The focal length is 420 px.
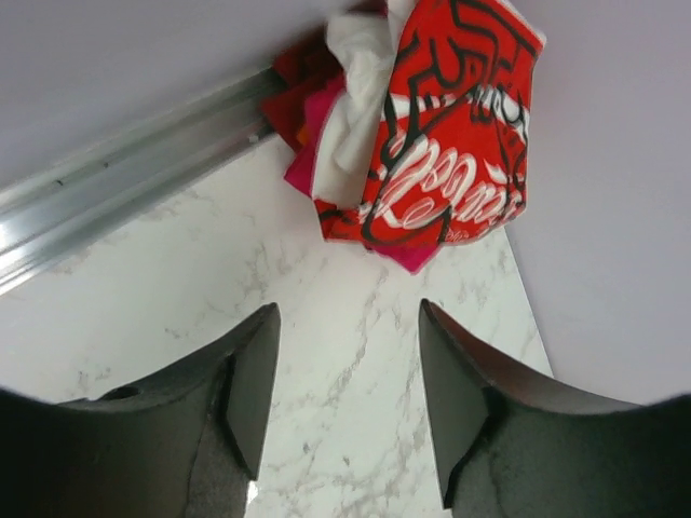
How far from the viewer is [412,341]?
21.20 inches

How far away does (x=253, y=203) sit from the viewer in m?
0.398

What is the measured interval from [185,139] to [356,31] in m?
0.169

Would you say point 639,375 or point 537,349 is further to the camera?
point 537,349

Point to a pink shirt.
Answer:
[305, 164]

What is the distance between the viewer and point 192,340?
37.1cm

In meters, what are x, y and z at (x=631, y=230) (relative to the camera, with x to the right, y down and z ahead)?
(0.341, -0.037, 0.512)

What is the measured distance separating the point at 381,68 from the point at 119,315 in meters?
0.274

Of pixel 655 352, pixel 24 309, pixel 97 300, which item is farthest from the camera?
pixel 655 352

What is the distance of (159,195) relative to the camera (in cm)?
34.9

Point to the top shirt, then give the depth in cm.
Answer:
(443, 162), 31.5 cm

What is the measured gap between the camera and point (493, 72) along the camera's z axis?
13.15 inches

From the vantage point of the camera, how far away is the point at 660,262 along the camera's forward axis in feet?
1.672

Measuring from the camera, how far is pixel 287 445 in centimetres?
43.7

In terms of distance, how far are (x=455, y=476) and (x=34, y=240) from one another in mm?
330

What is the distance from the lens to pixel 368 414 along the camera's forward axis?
50.1 cm

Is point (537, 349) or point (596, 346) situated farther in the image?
point (537, 349)

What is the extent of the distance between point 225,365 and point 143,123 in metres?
0.314

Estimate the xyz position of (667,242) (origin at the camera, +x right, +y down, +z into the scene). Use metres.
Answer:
(0.370, -0.022, 0.489)
